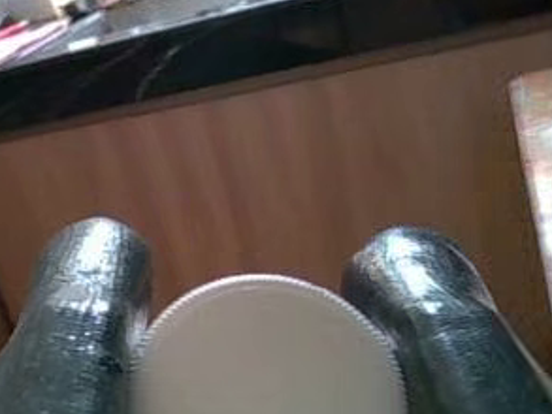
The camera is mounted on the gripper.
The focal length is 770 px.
Q: If I'm looking through this camera, how far away is the surface at (204, 160) in centimeters?
A: 112.1 cm.
Q: Which is farther out, the surface at (419, 115) or the surface at (266, 411)?
A: The surface at (419, 115).
Q: Which would the camera see as farther away: the surface at (215, 207) or the surface at (274, 302)?
A: The surface at (215, 207).
Q: At what distance from the camera does the surface at (200, 390) appear in centimeters?
A: 7.6 cm.
